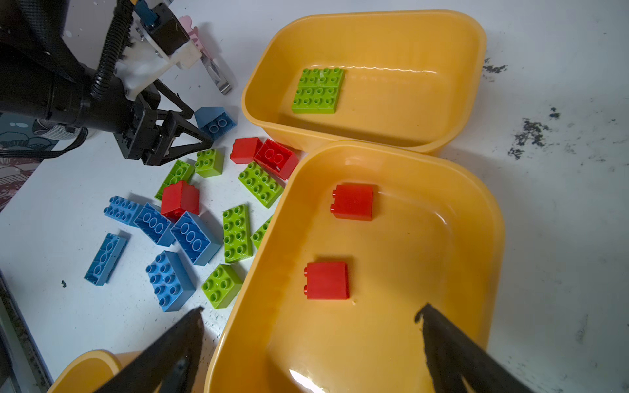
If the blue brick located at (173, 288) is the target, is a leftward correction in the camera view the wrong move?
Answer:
no
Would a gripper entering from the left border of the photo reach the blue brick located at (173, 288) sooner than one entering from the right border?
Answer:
yes
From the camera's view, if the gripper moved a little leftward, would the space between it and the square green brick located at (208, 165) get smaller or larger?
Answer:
smaller
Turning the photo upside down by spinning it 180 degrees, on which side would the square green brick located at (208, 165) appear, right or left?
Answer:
right
